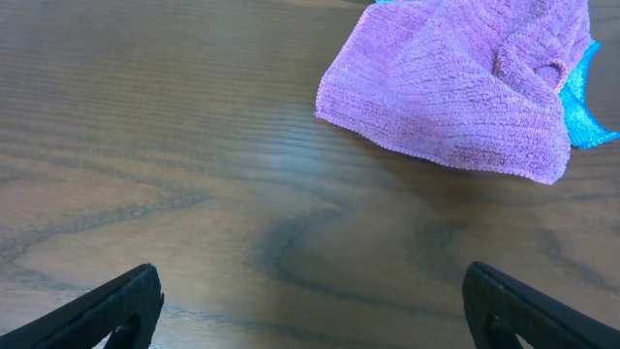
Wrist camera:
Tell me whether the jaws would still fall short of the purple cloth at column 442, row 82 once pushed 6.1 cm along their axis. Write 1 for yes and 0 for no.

1

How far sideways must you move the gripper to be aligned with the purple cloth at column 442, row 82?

0.080 m right

